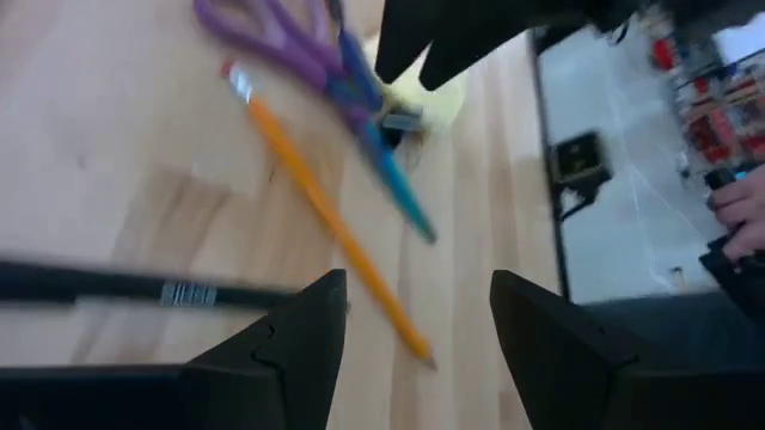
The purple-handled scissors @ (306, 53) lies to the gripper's left.
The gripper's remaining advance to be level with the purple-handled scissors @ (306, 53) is 5.4 in.
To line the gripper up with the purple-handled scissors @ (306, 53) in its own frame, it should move 2.2 in left and 2.7 in up.
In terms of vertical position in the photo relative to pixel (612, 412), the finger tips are further up.
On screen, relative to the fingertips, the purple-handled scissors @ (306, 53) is higher.
